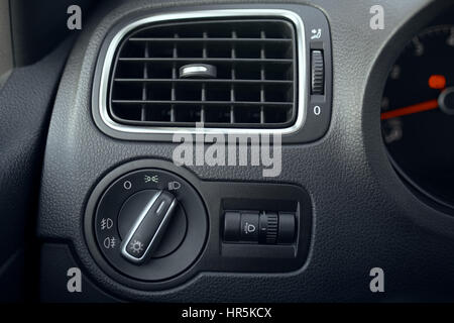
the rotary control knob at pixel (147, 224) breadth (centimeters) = 7
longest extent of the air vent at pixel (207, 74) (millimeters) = 110
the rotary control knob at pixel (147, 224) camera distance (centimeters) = 46
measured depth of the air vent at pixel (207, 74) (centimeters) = 48
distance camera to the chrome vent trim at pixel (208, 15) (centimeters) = 49
